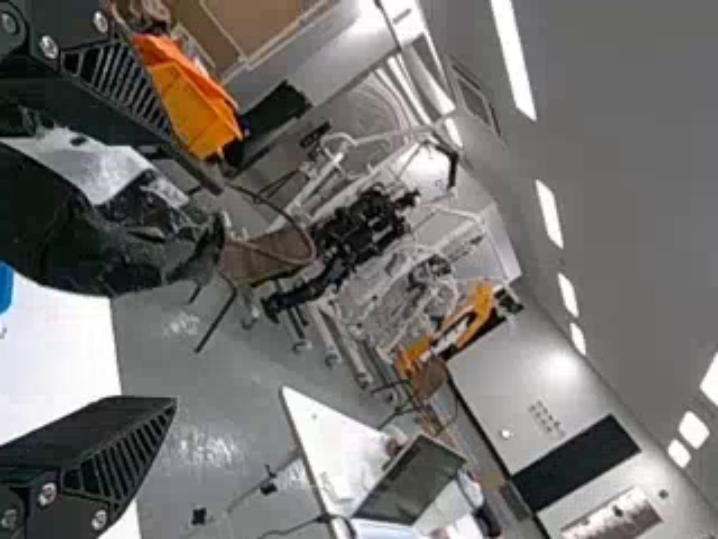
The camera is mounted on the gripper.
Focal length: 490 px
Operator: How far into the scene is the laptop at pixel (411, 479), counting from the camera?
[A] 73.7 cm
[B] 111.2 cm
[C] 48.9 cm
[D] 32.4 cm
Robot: B
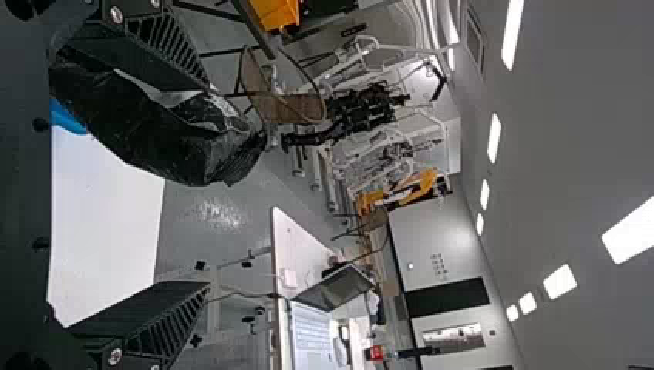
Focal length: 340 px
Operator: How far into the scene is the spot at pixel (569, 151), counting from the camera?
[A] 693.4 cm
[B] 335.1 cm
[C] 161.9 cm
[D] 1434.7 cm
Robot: B
